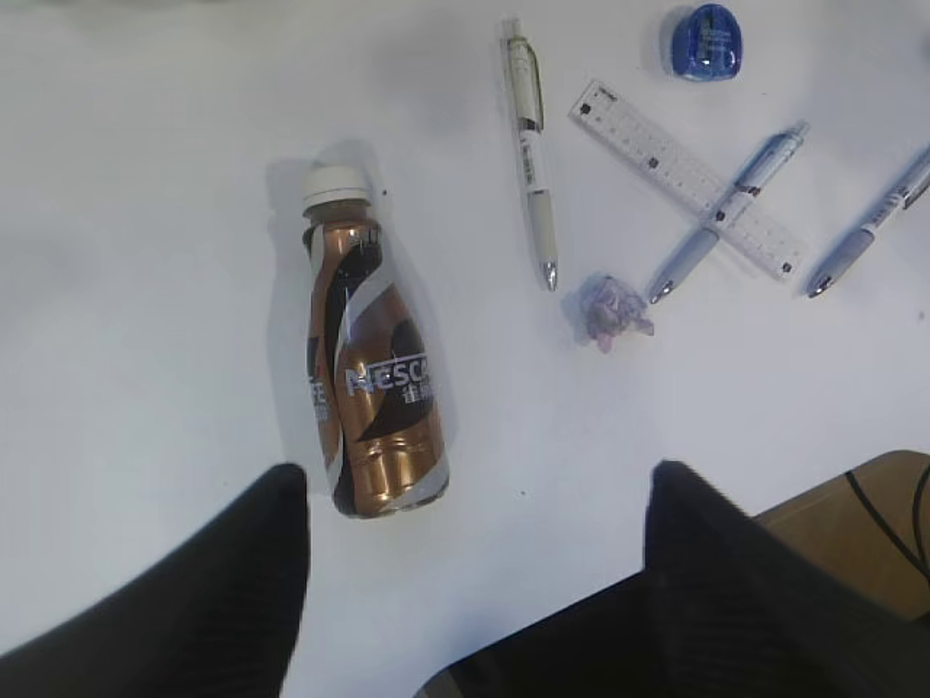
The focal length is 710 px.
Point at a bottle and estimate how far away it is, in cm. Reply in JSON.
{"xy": [366, 356], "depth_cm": 32.3}
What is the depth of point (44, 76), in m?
0.341
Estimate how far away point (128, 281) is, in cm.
34.9
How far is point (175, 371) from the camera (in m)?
0.353
